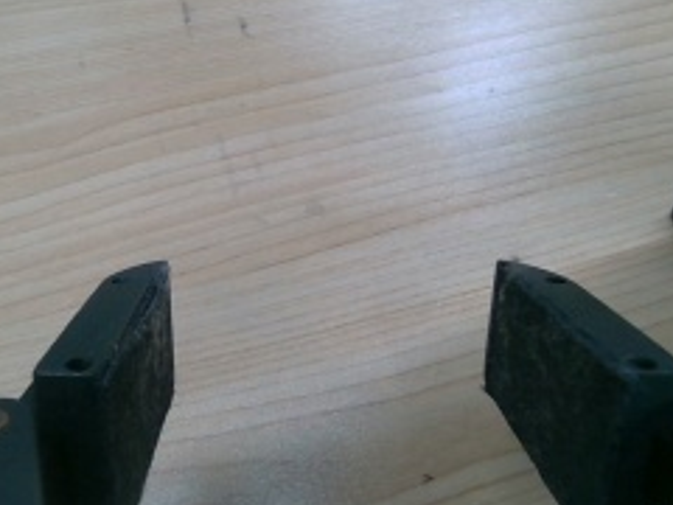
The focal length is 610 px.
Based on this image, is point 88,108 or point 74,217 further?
point 88,108

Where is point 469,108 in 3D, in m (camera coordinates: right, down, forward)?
(0.044, -0.048, 0.211)

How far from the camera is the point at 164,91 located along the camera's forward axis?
21.3 cm

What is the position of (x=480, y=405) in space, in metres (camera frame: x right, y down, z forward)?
(0.033, 0.035, 0.142)

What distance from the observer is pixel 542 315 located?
91mm

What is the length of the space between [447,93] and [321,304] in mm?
98

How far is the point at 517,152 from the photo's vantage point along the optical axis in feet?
0.65

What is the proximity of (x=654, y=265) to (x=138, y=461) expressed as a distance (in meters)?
0.14

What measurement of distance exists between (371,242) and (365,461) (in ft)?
0.20

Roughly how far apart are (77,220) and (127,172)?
0.02 meters

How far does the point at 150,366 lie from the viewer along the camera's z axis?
87mm

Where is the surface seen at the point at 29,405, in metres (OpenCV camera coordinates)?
(-0.036, 0.018, 0.067)

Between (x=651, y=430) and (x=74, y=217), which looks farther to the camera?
(x=74, y=217)

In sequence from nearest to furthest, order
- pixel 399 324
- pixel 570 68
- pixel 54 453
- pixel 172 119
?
1. pixel 54 453
2. pixel 399 324
3. pixel 172 119
4. pixel 570 68

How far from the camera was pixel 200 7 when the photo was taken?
249 mm

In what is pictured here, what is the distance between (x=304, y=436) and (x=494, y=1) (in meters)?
0.20

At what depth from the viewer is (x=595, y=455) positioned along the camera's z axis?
0.08 meters

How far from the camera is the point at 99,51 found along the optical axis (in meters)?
0.23

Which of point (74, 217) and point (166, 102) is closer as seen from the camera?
point (74, 217)

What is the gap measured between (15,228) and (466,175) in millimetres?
136

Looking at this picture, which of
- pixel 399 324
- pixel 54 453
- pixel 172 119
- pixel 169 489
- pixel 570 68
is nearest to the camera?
pixel 54 453

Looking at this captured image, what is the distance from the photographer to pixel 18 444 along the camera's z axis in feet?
0.20

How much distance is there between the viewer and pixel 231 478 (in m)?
0.13
